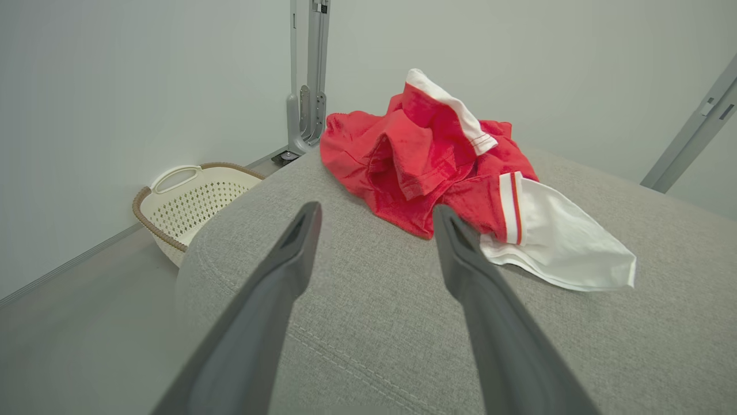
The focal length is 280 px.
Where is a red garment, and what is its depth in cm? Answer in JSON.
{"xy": [410, 159], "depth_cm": 23.8}
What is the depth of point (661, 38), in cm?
51.8
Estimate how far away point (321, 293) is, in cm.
20.8
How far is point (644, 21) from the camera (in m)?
0.520
